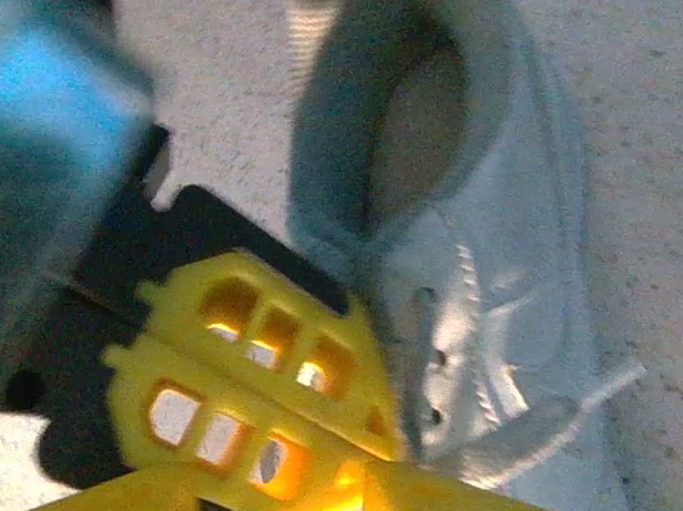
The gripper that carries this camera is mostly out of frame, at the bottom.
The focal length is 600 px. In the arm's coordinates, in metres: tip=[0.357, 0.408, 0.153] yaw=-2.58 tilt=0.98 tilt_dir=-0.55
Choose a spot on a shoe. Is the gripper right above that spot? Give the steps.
Shoe: pixel (392, 125)
Going straight down, the gripper lands at: (329, 494)
Offset right in the image ≈ -0.003 m
Offset up in the image ≈ 0.112 m
Image right, in the arm's axes = (cos(yaw), sin(yaw)) = (cos(-2.58), sin(-2.58)) = (-0.846, -0.533)
Image up, in the arm's axes = (-sin(yaw), cos(yaw)) = (0.533, -0.846)
Move = offset right × image right + offset up × image up = -0.003 × (-0.846, -0.533) + 0.112 × (0.533, -0.846) = (0.062, -0.093) m
Goal = tip + move = (0.357, 0.408) + (0.062, -0.093) = (0.419, 0.315) m
Length of the move = √(0.062² + (-0.093)²) = 0.112 m
Lined up (within 0.02 m)? 0.112 ≥ 0.02, so no
